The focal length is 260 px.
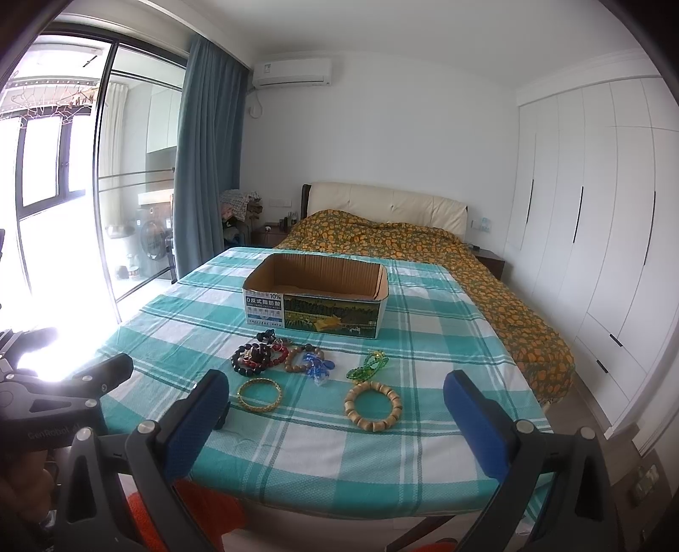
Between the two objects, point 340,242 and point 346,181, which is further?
point 346,181

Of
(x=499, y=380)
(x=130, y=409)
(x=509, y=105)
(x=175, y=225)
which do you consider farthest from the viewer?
(x=509, y=105)

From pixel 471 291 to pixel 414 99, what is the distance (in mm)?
2119

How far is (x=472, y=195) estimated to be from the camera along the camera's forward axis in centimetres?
242.4

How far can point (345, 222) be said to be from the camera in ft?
7.778

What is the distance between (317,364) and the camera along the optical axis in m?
0.418

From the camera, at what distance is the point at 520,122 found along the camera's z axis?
1918 mm

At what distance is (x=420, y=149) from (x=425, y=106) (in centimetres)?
51.1

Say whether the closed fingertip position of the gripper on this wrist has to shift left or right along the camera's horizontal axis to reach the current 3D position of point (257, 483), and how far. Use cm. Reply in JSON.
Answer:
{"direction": "left", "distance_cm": 8.8}

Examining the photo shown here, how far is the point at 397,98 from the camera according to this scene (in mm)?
2109

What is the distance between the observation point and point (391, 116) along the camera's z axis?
221.6 cm

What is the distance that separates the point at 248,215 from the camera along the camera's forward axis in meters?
2.546

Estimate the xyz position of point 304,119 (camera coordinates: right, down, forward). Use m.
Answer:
(-0.321, -1.869, 2.327)

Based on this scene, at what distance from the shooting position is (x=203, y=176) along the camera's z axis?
1764 millimetres

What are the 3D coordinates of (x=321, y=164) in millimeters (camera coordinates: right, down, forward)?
(-143, -1367, 2531)

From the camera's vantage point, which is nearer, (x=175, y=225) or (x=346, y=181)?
(x=175, y=225)

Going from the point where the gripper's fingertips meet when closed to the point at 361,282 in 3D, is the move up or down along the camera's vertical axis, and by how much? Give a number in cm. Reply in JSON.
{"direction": "up", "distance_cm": 6.7}

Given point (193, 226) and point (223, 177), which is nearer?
point (193, 226)

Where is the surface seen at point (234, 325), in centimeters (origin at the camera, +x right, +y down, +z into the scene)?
(-21.1, 6.6, 52.0)

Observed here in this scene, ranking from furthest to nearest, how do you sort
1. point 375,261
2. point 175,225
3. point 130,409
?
1. point 175,225
2. point 375,261
3. point 130,409

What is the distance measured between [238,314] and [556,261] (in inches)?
95.80

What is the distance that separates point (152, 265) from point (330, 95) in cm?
266.0

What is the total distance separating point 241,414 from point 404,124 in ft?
9.340

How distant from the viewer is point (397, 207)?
2.453 m

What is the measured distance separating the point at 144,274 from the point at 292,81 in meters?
2.674

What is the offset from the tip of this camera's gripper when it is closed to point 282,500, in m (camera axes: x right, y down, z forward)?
(-0.060, 0.194, 0.090)

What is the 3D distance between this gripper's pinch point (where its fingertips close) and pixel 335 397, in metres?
0.267
